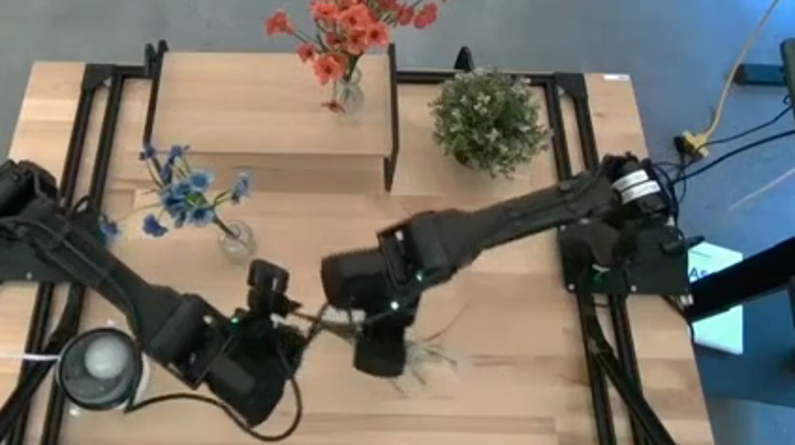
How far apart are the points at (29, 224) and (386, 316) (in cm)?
43.7
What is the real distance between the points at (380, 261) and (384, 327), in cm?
12.9
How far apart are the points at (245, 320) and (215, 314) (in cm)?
9.5
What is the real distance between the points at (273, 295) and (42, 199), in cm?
29.2
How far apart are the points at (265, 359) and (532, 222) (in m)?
0.35
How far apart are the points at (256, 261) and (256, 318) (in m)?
0.07
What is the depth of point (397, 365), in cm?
73.4
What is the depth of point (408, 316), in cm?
78.1
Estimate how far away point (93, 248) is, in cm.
63.3
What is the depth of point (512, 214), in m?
0.66
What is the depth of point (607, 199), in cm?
63.8
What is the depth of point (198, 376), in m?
0.65
